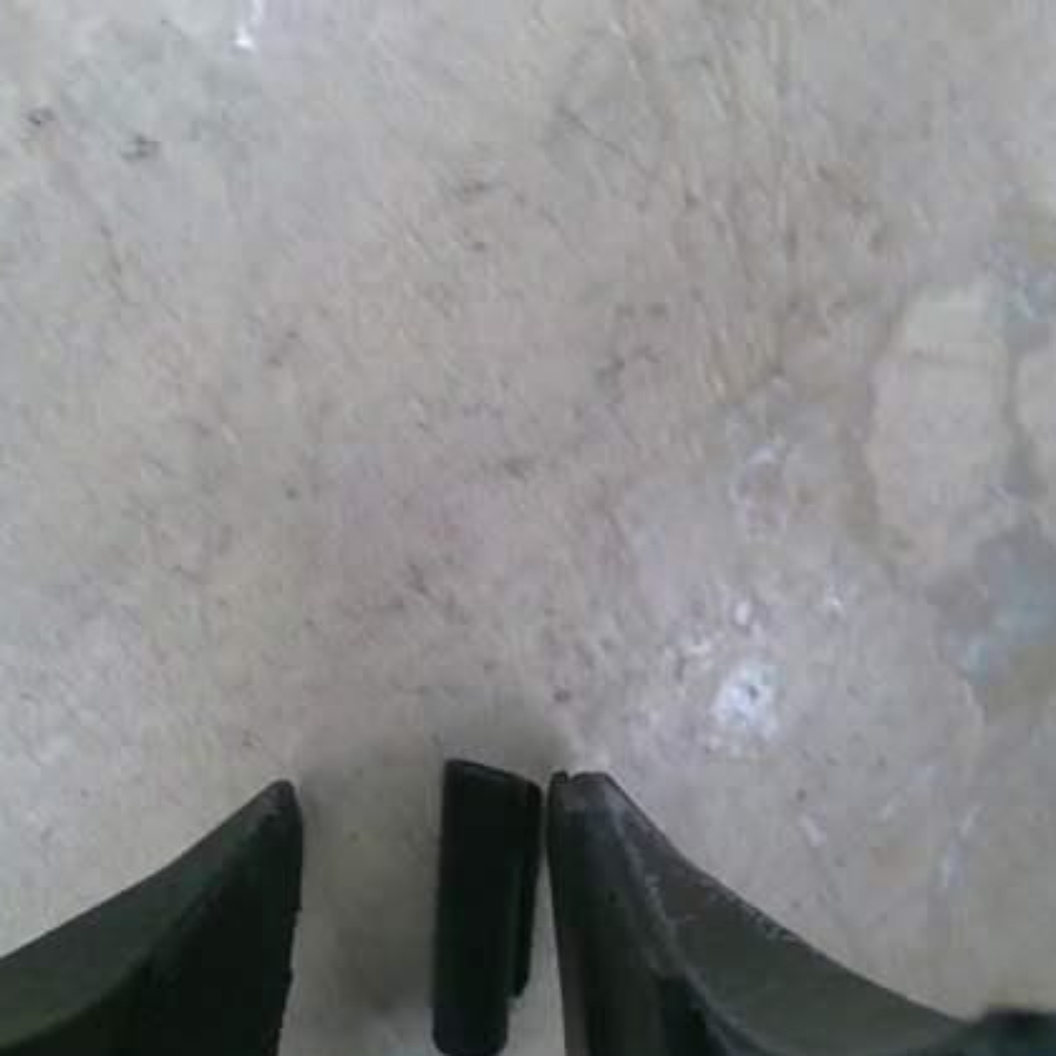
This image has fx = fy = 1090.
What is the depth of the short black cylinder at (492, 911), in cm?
15.9
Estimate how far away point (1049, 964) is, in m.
0.17
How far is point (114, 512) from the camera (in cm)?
14.3
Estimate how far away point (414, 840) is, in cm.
15.5
